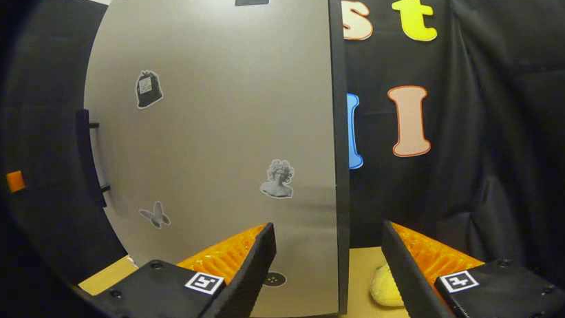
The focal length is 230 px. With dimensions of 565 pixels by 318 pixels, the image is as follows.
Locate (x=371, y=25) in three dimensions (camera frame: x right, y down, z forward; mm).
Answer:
(281, -511, 565)

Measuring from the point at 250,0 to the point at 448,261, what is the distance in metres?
0.316

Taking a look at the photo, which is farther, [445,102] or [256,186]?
[445,102]

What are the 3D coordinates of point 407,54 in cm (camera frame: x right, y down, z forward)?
(40.9, -39.8, 56.5)

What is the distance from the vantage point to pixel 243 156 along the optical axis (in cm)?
23.2

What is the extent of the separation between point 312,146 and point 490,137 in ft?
2.208

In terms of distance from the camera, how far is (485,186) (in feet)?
1.611

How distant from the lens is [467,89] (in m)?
0.509

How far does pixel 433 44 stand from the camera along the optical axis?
0.538 m

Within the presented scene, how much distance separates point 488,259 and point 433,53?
33.55 inches

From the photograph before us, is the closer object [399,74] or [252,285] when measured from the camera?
[252,285]

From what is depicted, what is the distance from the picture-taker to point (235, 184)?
0.240 meters

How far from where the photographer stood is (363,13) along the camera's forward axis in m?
0.558

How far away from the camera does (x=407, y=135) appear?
61.7 cm

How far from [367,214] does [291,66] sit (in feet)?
2.089

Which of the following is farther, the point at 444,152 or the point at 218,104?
the point at 444,152

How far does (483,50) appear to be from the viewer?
0.389 metres

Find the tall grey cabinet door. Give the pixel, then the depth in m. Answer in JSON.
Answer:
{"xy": [217, 130], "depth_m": 0.226}
